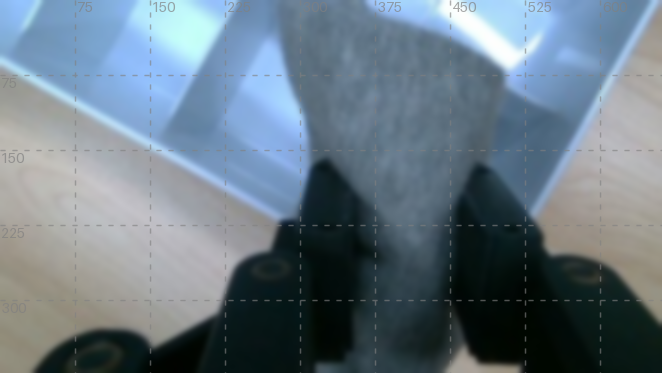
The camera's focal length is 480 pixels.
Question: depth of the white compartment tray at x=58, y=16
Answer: Roughly 0.184 m.

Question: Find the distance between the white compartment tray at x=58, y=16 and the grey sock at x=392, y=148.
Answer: Roughly 0.162 m.

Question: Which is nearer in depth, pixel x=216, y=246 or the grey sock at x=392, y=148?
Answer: The grey sock at x=392, y=148.

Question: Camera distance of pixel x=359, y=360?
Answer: Roughly 0.091 m.

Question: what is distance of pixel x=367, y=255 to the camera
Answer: Roughly 0.090 m.

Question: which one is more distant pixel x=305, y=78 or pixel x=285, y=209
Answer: Pixel x=285, y=209.

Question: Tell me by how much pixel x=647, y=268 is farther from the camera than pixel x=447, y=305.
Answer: Roughly 0.133 m.

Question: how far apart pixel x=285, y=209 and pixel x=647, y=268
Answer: Roughly 0.184 m.

